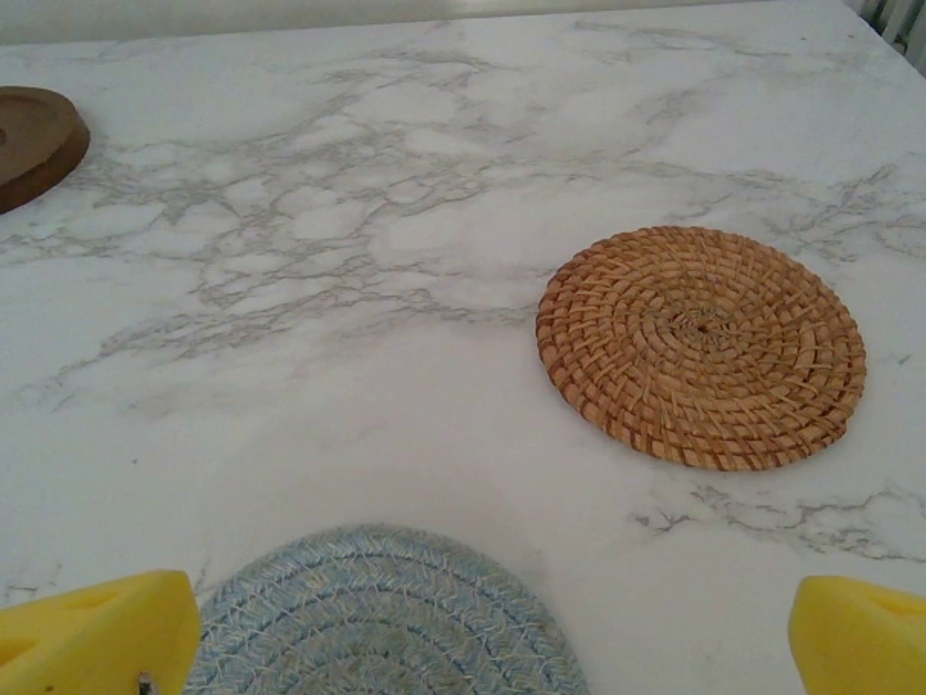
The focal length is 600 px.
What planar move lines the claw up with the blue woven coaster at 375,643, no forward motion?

2.9 cm to the left and 5.1 cm down

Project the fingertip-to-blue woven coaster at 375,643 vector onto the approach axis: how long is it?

3.6 cm

